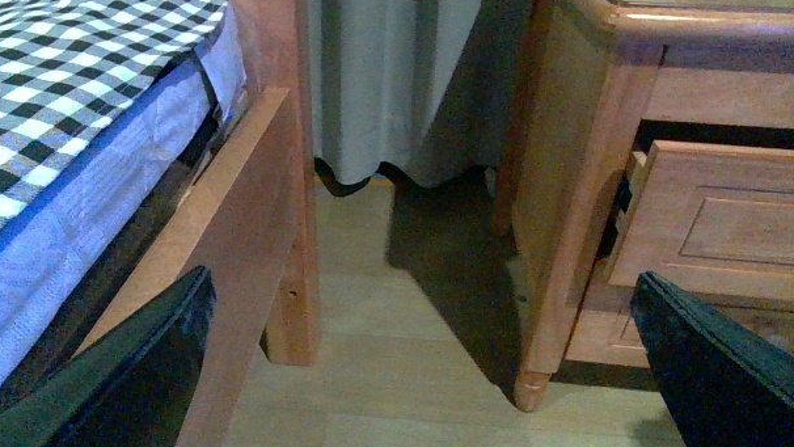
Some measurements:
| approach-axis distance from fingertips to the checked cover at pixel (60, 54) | 18.7 centimeters. |
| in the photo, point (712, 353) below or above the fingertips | Below. |
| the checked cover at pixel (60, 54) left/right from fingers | 17.1 centimeters to the left. |
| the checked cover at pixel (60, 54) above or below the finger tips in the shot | Above. |
